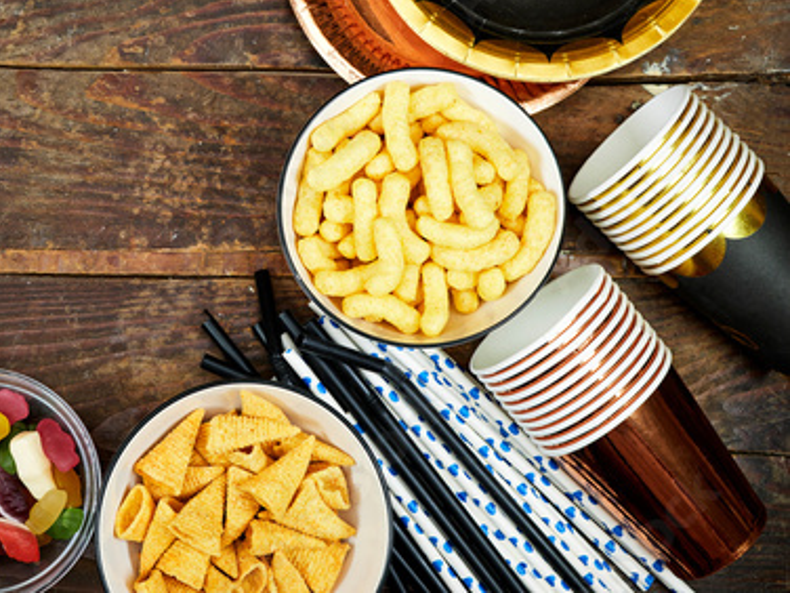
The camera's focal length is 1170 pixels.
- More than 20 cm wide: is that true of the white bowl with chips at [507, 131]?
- no
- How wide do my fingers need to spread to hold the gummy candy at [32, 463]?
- 1.4 cm
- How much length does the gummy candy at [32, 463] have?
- 3.1 cm
